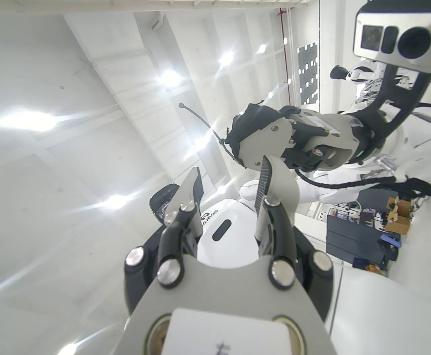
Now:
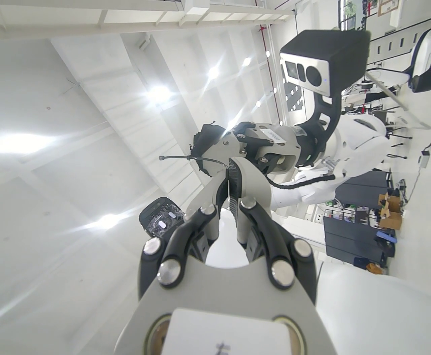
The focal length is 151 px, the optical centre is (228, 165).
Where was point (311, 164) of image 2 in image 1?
[360, 162]
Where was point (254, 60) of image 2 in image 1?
[269, 47]
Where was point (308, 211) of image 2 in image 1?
[311, 208]
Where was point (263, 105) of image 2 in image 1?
[276, 96]
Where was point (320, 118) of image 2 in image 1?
[381, 108]
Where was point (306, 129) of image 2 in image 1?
[361, 119]
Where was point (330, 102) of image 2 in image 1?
[408, 86]
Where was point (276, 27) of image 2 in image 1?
[297, 12]
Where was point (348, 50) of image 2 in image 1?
out of view
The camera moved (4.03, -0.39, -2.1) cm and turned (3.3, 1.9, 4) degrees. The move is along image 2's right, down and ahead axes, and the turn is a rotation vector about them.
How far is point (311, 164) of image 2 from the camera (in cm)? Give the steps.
In image 1: (360, 162)
Lens distortion: small
Without the rotation = (360, 162) rotated by (-3.3, -1.9, -4) degrees = (351, 162)
Disparity in x = 351 − 311 = 40 px
Pixels from centre = 351 − 228 = 123 px
Depth = (focal length × move right − pixels from centre × move ahead) / disparity = (151 × 4.03 − 123 × (-2.1)) / 40 = (608.53 − (-258.3)) / 40 = 866.83 / 40 = 21.7 cm
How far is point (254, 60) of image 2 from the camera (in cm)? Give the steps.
In image 1: (269, 47)
Lens distortion: small
Without the rotation = (269, 47) rotated by (-3.3, -1.9, -4) degrees = (254, 59)
Disparity in y = 59 − 60 = -1 px, too small to triangulate
Depth by eye ≈ 520.9 cm
